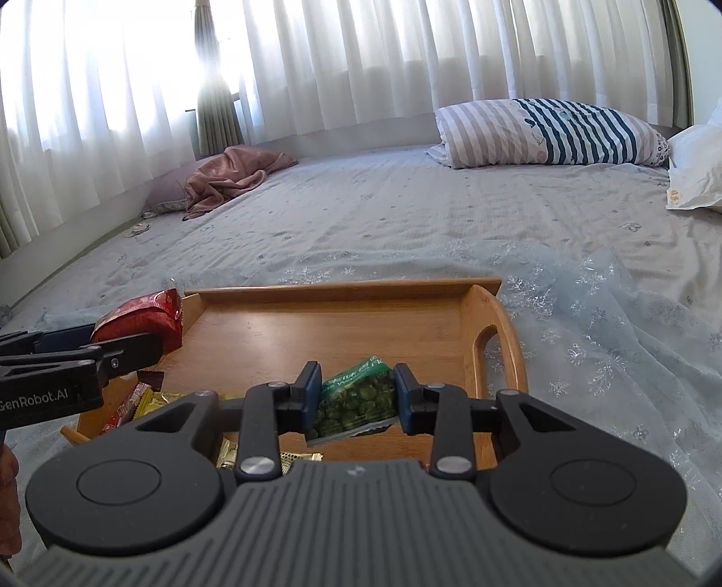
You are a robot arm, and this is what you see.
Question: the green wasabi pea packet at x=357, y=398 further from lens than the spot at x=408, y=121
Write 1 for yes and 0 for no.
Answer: 0

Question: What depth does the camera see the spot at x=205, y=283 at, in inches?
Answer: Roughly 16.8in

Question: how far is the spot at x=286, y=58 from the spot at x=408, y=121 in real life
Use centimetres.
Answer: Roughly 66.7cm

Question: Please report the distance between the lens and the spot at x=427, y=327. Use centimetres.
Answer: Roughly 29.1cm

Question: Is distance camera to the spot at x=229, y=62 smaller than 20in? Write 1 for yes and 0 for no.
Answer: 0

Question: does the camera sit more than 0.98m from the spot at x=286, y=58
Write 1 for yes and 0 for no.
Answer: 1

